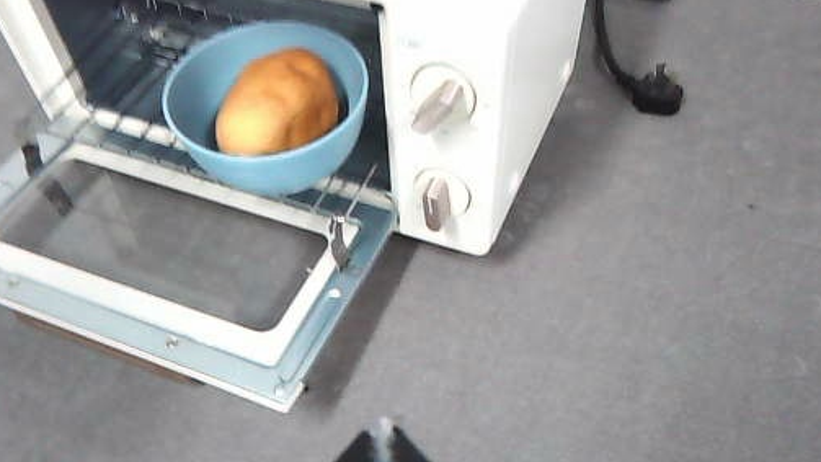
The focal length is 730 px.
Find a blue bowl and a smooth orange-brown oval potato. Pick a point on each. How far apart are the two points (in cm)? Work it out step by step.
Blue bowl: pixel (201, 79), depth: about 45.4 cm
Smooth orange-brown oval potato: pixel (281, 103), depth: about 41.2 cm
Difference in the image plane: about 6.1 cm
Depth difference = 45.4 - 41.2 = 4.2 cm
Straight-line distance = sqrt(difference in the image plane^2 + depth difference^2) = sqrt(6.1^2 + 4.2^2) = 7.4 cm
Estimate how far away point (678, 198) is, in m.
0.55
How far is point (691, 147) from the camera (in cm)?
57.9
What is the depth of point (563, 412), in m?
0.45
